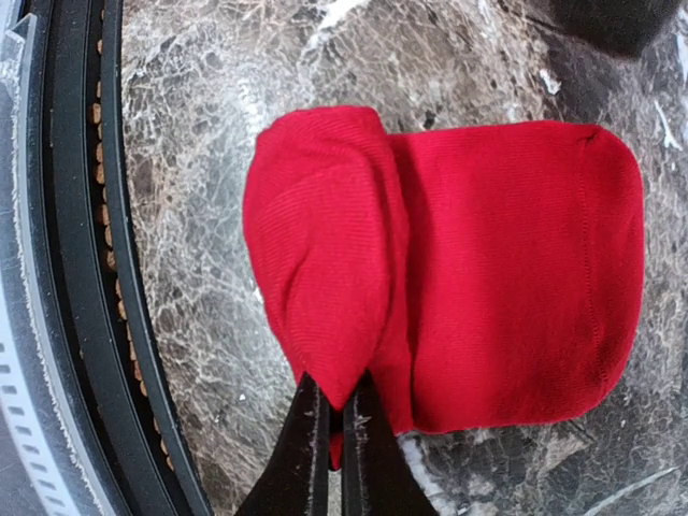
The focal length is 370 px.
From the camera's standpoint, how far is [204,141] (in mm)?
104

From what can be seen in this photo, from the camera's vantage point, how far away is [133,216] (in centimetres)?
11.0

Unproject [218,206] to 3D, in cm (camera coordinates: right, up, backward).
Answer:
(-3.4, 1.5, -10.4)

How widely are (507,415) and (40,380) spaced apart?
0.180 metres

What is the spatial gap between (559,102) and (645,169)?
0.035 m

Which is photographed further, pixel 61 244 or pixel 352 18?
pixel 61 244

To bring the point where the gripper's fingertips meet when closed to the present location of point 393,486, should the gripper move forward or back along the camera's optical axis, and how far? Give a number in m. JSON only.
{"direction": "back", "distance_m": 0.037}

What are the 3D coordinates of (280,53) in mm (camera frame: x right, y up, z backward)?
(-16, 62, -99)

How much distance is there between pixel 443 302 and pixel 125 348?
11.0cm

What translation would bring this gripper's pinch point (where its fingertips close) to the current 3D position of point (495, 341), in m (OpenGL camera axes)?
(0.040, 0.009, -0.006)

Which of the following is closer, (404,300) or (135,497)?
(404,300)

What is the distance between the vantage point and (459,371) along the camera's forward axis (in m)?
0.088

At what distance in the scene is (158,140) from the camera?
10.7cm

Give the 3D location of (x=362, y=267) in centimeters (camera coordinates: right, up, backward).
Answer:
(0.6, -0.1, -6.8)

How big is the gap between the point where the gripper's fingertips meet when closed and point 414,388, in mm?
23

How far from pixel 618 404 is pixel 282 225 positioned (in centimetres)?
11.6

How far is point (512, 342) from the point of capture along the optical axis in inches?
3.40

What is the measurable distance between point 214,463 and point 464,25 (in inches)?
6.44

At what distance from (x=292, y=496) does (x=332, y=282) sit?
39 millimetres

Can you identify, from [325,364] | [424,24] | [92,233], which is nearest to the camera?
[325,364]

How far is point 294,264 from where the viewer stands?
0.073 meters

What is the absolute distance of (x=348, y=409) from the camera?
0.066 m

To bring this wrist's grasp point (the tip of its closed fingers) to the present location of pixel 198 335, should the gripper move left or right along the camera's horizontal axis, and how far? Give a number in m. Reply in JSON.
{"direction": "left", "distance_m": 0.043}

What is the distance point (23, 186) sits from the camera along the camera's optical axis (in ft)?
0.382

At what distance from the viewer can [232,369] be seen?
10.7 cm

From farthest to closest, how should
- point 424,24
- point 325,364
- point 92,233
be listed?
point 92,233 → point 424,24 → point 325,364

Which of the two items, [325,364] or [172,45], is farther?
[172,45]
